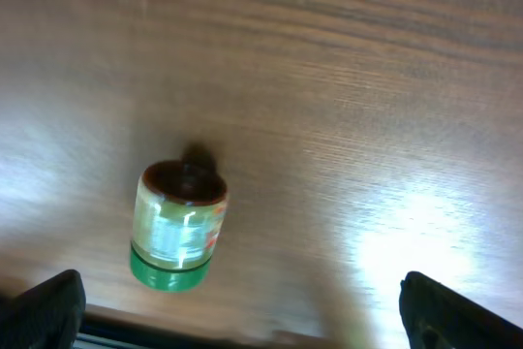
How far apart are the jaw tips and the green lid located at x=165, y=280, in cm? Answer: Roughly 14.6 centimetres
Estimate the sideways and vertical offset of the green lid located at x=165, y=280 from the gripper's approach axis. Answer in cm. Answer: Left by 5.3 centimetres and down by 9.2 centimetres
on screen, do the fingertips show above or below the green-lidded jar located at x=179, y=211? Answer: Below
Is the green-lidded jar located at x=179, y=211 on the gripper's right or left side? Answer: Left
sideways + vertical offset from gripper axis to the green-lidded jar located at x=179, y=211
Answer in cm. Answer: Left by 3.8 centimetres and down by 3.6 centimetres
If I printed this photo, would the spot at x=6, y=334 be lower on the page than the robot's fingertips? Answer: Yes
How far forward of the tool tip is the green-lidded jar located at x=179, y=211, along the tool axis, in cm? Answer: Roughly 10.3 centimetres
